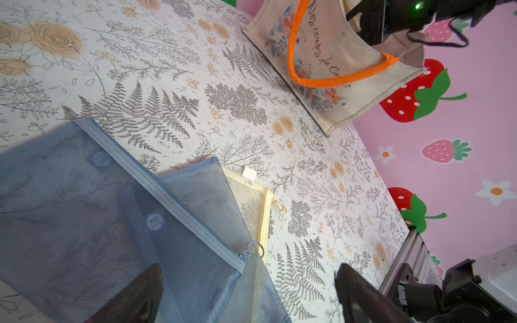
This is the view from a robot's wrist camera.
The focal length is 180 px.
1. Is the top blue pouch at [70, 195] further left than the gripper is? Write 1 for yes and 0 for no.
1
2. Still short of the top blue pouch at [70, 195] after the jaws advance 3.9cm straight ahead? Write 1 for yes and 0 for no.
1
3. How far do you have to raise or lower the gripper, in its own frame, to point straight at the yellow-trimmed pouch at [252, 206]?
The TCP, moving up or down in the tool frame to center on the yellow-trimmed pouch at [252, 206], needs to go 7.8cm down.
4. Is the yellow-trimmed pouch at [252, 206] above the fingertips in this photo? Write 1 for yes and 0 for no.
1.
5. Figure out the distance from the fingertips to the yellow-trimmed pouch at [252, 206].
From the end effector fingertips to the yellow-trimmed pouch at [252, 206] it is 16.8cm.
